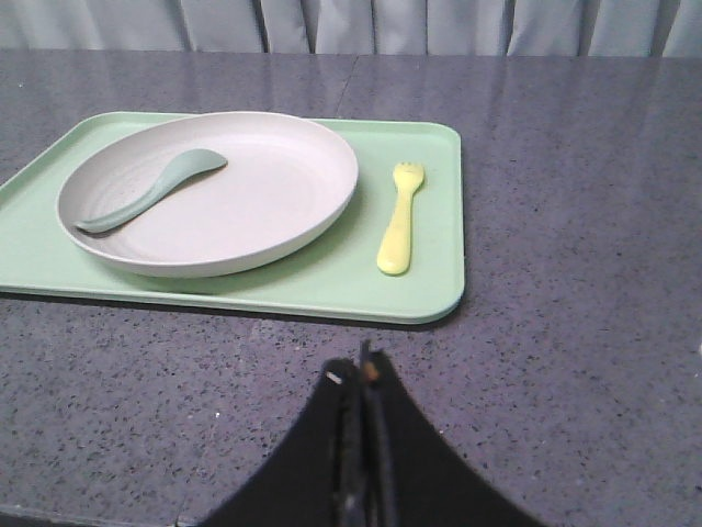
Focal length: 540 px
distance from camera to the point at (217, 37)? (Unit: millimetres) 739 mm.
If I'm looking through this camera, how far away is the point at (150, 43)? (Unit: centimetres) 76.0 cm.
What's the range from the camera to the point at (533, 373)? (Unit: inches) 11.5 in.
